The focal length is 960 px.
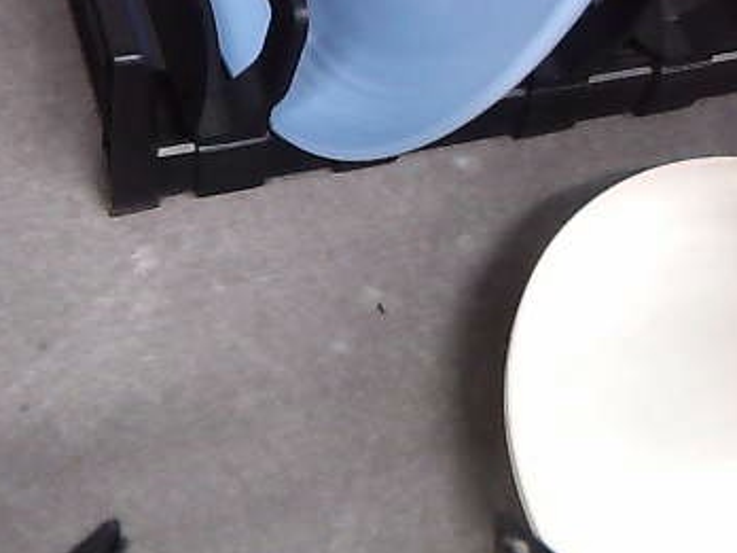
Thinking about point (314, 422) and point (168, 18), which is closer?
point (314, 422)

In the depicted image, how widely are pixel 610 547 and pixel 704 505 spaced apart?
0.038 m

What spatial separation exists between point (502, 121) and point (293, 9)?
0.113 m

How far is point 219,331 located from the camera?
1.013 feet

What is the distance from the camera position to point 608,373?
0.330m

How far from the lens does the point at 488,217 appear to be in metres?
0.354

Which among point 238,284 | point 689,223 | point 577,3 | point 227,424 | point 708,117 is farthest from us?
point 708,117

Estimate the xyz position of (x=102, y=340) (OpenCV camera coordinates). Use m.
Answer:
(-0.084, 0.020, 0.298)

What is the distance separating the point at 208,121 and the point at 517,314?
4.61 inches

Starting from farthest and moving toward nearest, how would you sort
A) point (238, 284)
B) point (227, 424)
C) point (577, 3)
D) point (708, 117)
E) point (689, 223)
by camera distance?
point (708, 117), point (689, 223), point (238, 284), point (227, 424), point (577, 3)

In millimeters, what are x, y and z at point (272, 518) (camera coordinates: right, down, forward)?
(-29, 73, 288)

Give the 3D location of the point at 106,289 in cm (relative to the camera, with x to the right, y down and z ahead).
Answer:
(-8.4, 0.4, 30.5)

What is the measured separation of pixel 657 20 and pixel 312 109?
0.147 meters

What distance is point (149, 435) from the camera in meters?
0.289

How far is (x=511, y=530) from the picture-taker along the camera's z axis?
1.005 ft

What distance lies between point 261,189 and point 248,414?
8.2 cm

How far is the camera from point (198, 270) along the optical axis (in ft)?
1.038

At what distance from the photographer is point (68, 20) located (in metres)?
0.345

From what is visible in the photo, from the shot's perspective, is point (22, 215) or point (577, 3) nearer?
point (577, 3)

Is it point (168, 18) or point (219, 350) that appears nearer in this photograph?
point (219, 350)

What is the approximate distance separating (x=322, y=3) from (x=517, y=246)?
0.109m

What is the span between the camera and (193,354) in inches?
11.94

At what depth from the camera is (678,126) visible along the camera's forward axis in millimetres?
393
